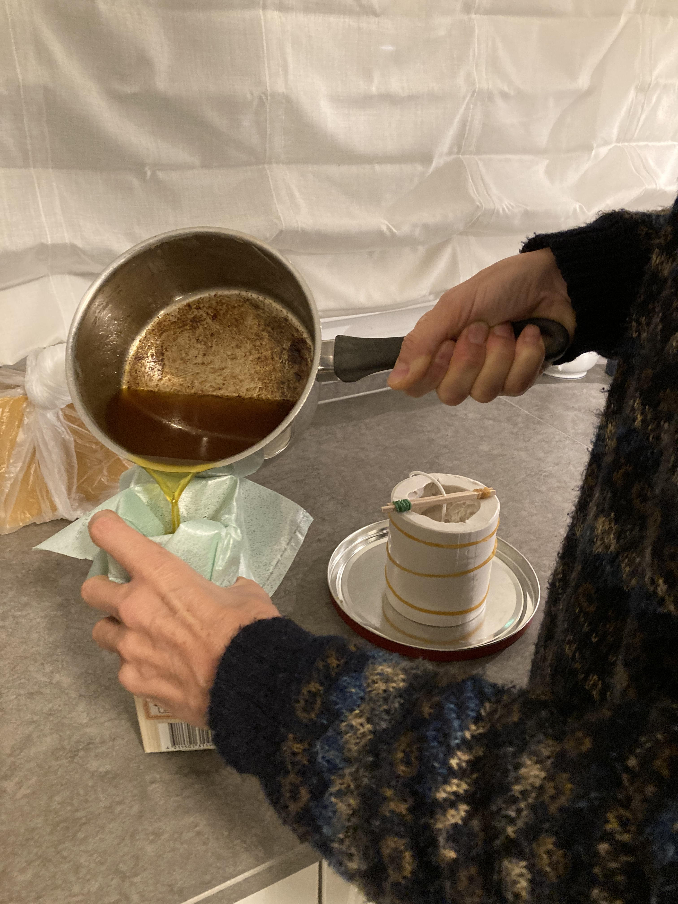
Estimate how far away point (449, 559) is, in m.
0.523
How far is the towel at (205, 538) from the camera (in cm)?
44.2
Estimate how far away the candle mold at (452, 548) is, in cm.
56.3
